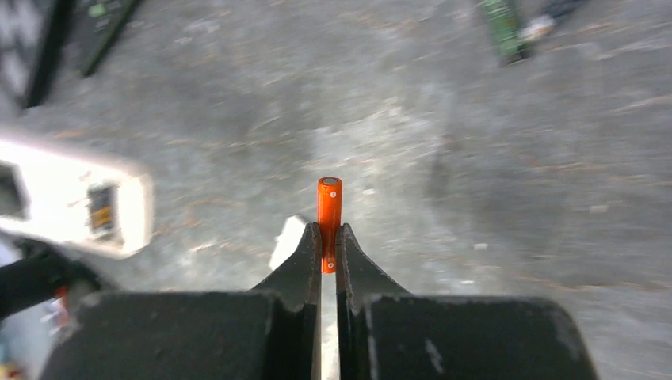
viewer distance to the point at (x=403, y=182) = 8.1 in
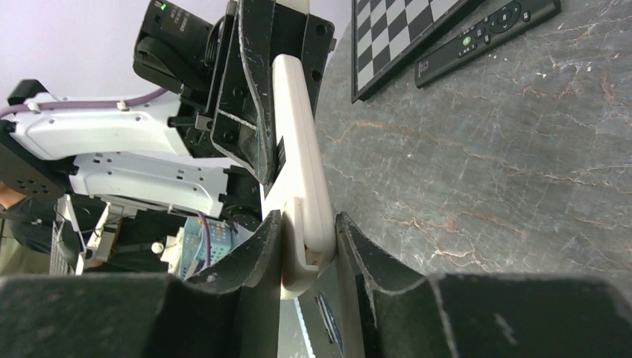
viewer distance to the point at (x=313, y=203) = 5.2 in
